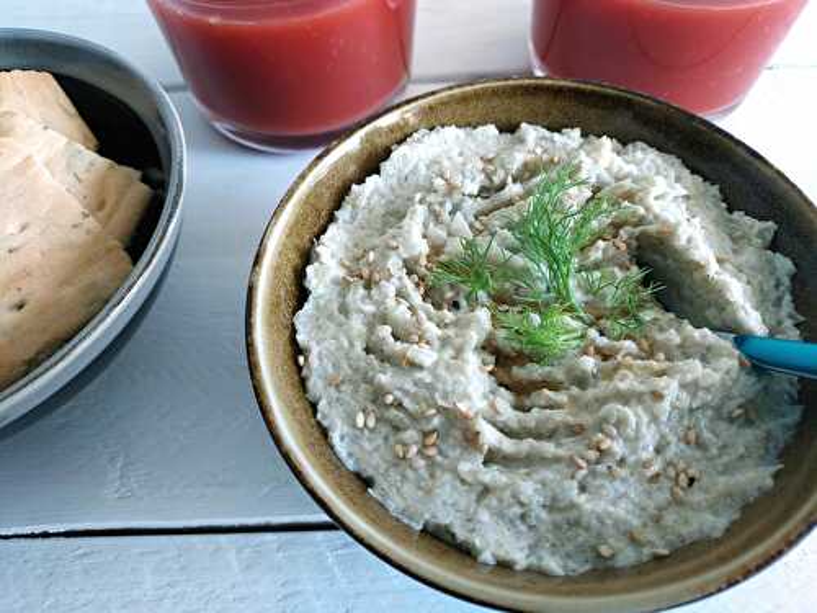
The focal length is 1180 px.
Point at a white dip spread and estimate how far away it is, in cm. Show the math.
Position in the image: (571, 411)
Opposite edges: (306, 278), (786, 435)
Size in pixels = √((786 - 306)² + (435 - 278)²) = 505 px
Real size ≈ 11.4 cm
Depth = focal length · real size / size in pixels = 1180 · 11.4 / 505 = 26.6 cm
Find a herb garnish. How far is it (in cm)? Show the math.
Position in the image: (548, 273)
Opposite edges: (438, 262), (651, 298)
Size in pixels = √((651 - 438)² + (298 - 262)²) = 216 px
Real size ≈ 5.1 cm
Depth = focal length · real size / size in pixels = 1180 · 5.1 / 216 = 27.9 cm
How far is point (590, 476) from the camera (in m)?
0.255
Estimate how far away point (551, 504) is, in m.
0.254
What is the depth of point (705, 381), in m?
0.258
